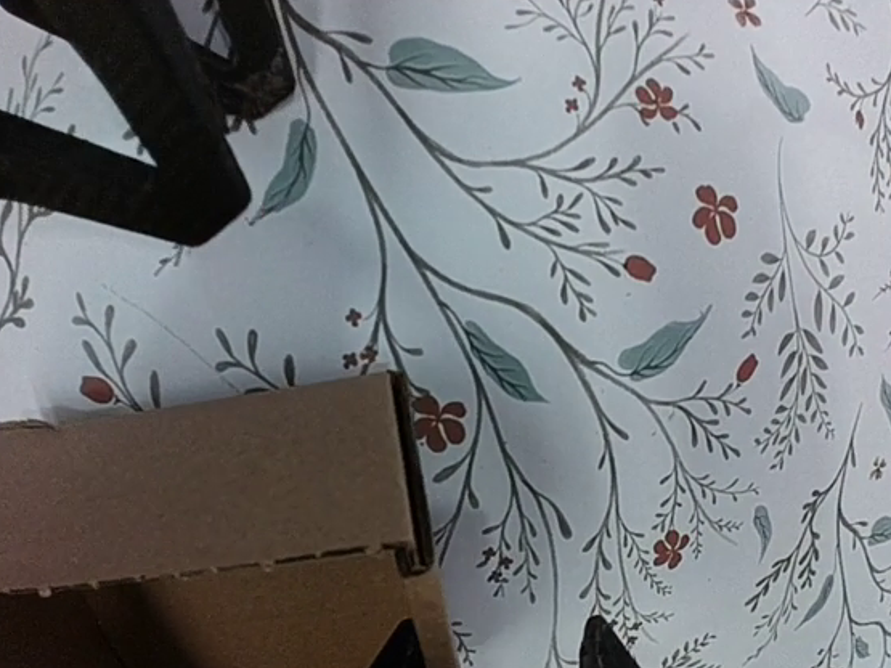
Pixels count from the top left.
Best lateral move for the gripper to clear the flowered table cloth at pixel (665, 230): left.
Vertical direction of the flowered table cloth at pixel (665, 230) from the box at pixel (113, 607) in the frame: up
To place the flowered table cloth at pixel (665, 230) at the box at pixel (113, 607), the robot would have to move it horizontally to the left in the image.
